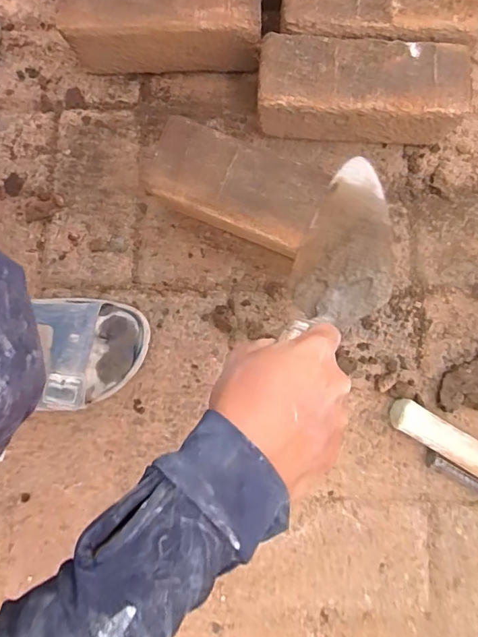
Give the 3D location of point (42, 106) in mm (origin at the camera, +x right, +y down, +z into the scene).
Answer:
(-241, -263, 541)

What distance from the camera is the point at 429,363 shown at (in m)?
0.536

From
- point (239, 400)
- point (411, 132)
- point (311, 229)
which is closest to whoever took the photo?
point (239, 400)

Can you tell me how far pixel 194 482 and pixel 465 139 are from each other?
49.4 cm

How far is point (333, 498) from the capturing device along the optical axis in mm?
549

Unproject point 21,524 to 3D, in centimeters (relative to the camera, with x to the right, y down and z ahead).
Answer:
(-22.4, 20.1, 56.4)

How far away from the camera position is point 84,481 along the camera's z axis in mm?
557

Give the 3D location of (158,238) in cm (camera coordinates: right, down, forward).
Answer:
(-9.2, -9.8, 53.8)

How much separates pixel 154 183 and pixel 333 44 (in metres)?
0.227

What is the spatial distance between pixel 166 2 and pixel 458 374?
19.62 inches

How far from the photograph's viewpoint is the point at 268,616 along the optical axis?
55.9cm

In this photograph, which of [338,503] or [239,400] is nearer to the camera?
[239,400]

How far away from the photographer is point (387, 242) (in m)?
0.369

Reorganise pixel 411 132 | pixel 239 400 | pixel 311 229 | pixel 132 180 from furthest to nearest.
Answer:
pixel 132 180 → pixel 411 132 → pixel 311 229 → pixel 239 400

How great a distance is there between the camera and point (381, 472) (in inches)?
21.47

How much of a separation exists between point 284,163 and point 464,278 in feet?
0.854

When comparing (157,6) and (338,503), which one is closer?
(157,6)

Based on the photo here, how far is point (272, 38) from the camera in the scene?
1.372 feet

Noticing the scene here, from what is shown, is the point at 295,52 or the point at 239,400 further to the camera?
the point at 295,52

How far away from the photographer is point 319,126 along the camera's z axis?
0.472 metres

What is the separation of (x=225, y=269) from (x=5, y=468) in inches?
12.25

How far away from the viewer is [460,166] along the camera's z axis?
1.712 ft

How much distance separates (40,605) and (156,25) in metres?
0.453
